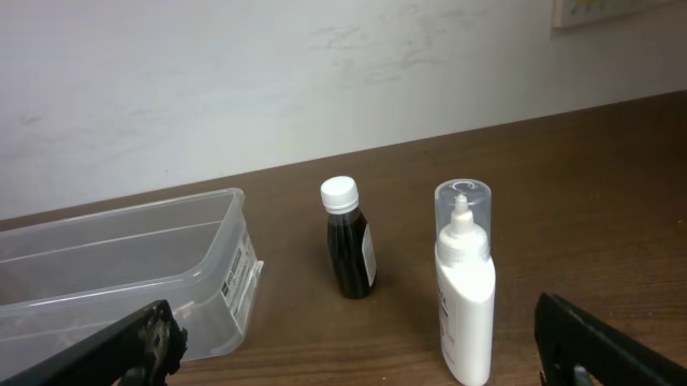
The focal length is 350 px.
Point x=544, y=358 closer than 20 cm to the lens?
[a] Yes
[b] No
a
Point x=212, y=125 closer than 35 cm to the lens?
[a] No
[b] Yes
a
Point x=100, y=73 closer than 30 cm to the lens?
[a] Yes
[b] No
b
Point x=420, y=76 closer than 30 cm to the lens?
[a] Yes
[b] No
b
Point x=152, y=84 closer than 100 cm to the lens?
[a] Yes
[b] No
a
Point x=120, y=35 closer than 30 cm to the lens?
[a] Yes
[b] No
b
